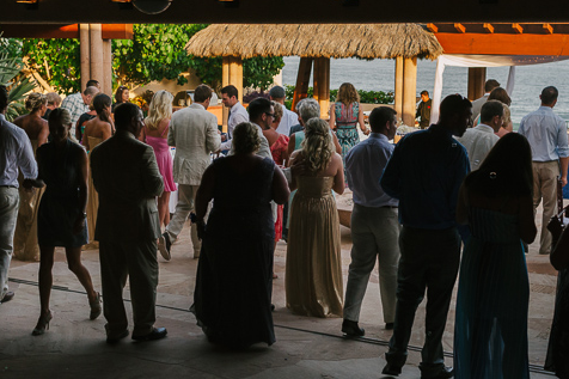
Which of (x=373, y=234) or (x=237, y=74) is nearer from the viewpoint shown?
(x=373, y=234)

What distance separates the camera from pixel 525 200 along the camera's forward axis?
4174mm

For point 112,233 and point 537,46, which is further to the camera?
point 537,46

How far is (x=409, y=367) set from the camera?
209 inches

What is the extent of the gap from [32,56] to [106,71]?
6.34 metres

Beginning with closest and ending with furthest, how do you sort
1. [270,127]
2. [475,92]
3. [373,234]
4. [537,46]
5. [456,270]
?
1. [456,270]
2. [373,234]
3. [270,127]
4. [537,46]
5. [475,92]

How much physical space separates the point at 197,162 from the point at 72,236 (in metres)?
2.51

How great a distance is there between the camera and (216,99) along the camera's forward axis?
2301 cm

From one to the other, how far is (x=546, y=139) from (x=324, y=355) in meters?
3.84

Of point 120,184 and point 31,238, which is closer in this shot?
point 120,184

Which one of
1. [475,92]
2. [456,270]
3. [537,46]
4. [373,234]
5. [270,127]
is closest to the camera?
[456,270]

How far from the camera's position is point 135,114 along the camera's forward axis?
217 inches

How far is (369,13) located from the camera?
19.8ft

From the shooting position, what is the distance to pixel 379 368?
17.2ft

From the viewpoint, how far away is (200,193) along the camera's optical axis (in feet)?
17.9

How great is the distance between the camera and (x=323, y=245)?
6189 millimetres

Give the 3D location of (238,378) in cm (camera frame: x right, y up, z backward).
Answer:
(-28, -114, -507)

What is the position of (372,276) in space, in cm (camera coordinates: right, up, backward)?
(78, -78, -745)

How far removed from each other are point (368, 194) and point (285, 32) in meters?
9.77

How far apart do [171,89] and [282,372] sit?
20717 mm

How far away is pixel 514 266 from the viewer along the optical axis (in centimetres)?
424

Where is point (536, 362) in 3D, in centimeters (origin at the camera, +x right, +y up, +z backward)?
(163, -112, -537)

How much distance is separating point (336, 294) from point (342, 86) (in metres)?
4.58
